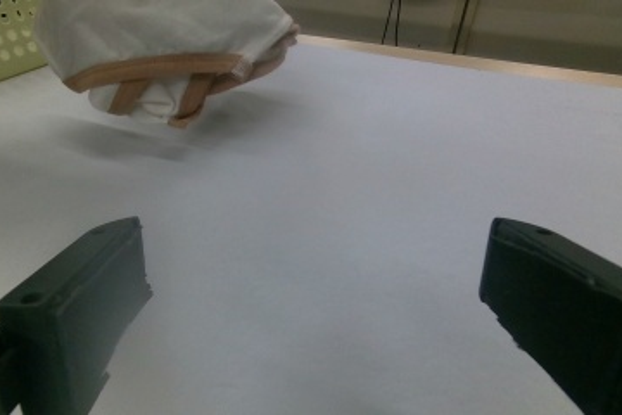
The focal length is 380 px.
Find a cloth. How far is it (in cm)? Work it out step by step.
Location: (154, 54)
Endpoints: (49, 63), (280, 63)
Span in the image = 280 - 49 = 231 px
Real span ≈ 14.0 cm
Distance = focal length · real span / span in the image = 380 · 14.0 / 231 = 23.0 cm
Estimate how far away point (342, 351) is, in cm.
14.6
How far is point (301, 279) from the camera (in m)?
0.174
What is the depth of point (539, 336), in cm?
7.8
